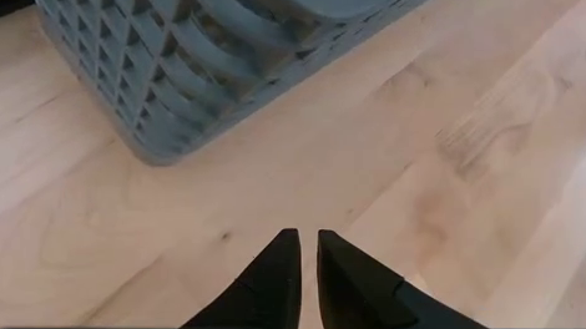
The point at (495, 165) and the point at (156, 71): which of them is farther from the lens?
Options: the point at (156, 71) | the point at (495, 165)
the point at (495, 165)
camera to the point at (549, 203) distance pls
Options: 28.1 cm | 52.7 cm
28.1 cm
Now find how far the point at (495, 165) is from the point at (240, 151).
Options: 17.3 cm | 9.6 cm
17.3 cm
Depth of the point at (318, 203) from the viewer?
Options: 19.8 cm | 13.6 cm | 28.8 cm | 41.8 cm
19.8 cm
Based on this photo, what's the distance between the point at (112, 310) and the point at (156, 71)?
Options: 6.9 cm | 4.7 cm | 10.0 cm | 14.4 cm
10.0 cm
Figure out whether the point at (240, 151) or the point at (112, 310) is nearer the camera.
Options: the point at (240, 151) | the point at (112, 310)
the point at (112, 310)
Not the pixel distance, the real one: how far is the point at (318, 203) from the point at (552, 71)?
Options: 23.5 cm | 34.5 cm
23.5 cm
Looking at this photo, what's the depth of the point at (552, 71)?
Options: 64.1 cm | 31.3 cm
31.3 cm
